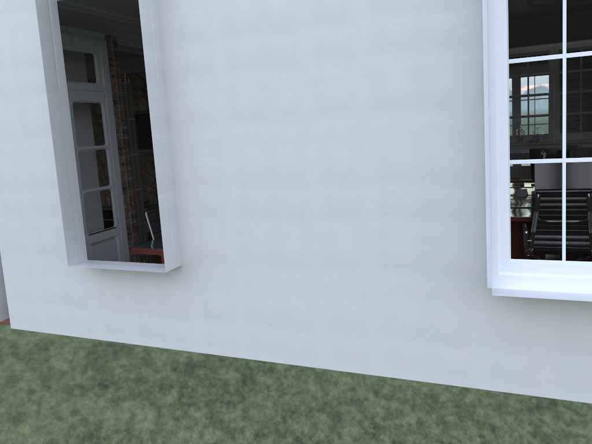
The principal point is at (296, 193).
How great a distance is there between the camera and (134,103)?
8908mm

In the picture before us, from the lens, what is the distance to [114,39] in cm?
557

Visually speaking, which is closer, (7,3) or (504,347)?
(504,347)

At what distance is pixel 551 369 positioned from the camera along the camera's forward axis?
9.88 ft

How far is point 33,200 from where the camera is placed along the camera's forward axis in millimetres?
4434

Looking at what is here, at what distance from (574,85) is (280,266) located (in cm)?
648

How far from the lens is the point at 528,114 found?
812 cm

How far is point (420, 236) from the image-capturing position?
10.5 feet

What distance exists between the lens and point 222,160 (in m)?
3.66

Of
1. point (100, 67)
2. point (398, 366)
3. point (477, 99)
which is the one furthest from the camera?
point (100, 67)

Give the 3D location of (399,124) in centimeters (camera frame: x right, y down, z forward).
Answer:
(63, -42, 315)

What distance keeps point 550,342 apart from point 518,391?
0.37m

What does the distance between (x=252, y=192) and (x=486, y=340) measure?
1.79 m

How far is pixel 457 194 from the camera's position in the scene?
308 centimetres

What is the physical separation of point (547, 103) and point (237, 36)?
629 centimetres

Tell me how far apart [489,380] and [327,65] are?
87.0 inches

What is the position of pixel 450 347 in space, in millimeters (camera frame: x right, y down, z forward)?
(973, 968, 3222)

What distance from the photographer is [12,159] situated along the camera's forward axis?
176 inches

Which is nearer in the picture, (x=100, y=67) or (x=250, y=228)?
(x=250, y=228)

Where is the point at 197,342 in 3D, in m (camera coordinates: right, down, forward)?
(-0.77, 1.16, 3.98)

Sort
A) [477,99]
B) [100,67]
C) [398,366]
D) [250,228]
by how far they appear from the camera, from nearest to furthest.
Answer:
[477,99] < [398,366] < [250,228] < [100,67]

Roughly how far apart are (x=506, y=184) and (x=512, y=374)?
46.6 inches

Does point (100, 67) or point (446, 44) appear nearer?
point (446, 44)
